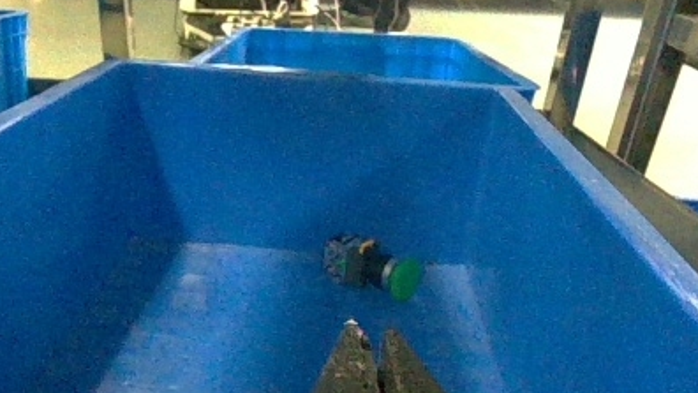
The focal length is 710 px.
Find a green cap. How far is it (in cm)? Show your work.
Pixel: (404, 279)
Edge pixels: (394, 298), (414, 259)
Apparent span = sqrt((414 - 394)^2 + (298 - 259)^2) = 44 px
Actual span: about 3.7 cm
Depth = focal length * actual span / apparent span = 710 * 3.7 / 44 = 59.7 cm
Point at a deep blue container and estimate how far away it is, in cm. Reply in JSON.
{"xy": [29, 376], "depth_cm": 45.5}
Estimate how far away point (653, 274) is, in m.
0.278
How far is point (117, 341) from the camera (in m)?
0.514
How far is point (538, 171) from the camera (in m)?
0.457
